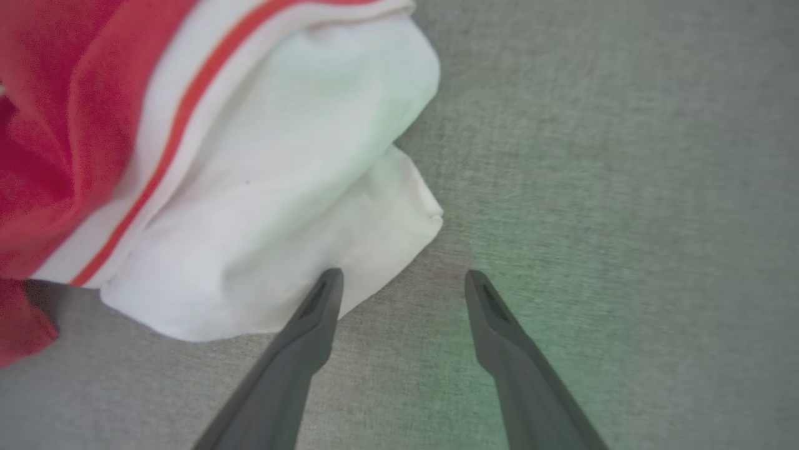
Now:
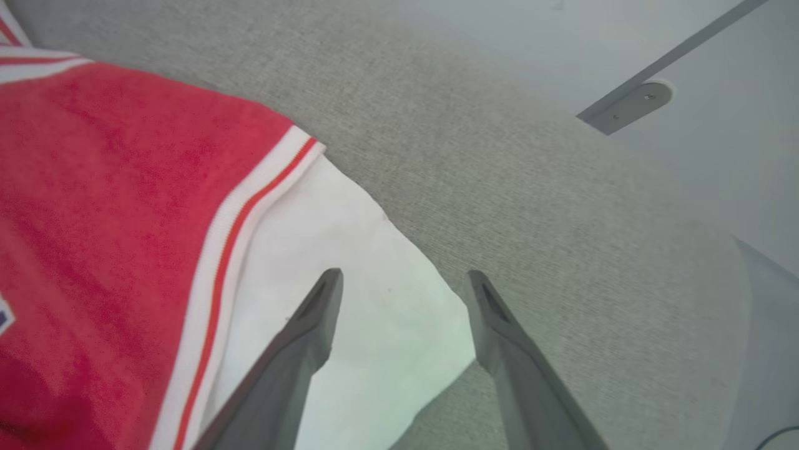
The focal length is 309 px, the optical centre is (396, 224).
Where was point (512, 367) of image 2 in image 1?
on the gripper
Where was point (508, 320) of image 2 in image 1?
on the gripper
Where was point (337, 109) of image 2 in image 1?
out of view
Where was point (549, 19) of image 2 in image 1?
out of view
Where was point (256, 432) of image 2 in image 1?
on the gripper
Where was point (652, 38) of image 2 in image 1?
out of view
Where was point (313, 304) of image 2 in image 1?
on the gripper
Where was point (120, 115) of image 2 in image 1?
out of view
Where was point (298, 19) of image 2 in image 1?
out of view
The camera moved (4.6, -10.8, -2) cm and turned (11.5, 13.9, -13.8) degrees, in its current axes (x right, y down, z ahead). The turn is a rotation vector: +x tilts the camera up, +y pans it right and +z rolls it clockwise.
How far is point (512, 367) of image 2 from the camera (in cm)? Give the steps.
Match in image 1: it moves with the camera, so can't triangulate
Estimated depth ≈ 7.1 cm
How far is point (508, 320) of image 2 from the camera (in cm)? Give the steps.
Match in image 1: it moves with the camera, so can't triangulate
Estimated depth ≈ 8.2 cm
